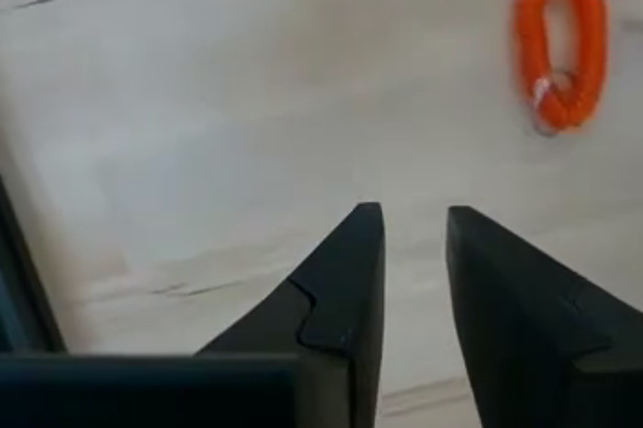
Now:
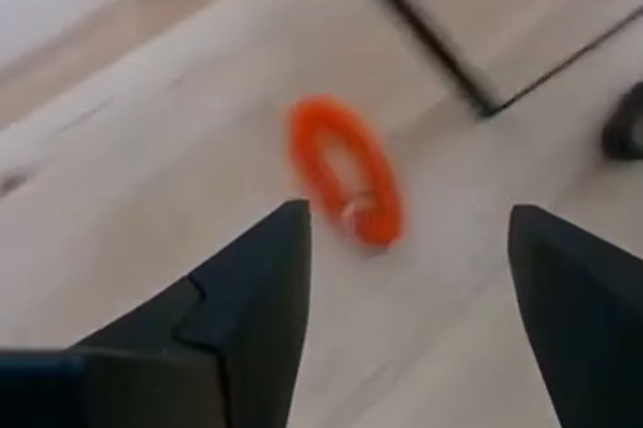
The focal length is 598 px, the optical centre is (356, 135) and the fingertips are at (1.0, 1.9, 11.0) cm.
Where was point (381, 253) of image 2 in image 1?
[549, 136]
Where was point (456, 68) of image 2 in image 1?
out of view
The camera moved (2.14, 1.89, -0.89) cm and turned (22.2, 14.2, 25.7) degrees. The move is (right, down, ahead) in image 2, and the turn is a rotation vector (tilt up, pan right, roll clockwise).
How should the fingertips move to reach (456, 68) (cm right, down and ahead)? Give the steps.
In image 1: out of view, so can't triangulate
Depth ≈ 26.2 cm
Right of the camera = (x - centre x) · depth / focal length = (456 - 356) · 26.2 / 598 = 4.4 cm
Down from the camera = (y - centre y) · depth / focal length = (68 - 135) · 26.2 / 598 = -2.9 cm
From the fingertips = (right, down, depth) - fingertips = (4.4, -2.9, 26.2) - (1.0, 1.9, 11.0) = (3.4, -4.8, 15.2) cm
Would closing now pinch that exact spot? no
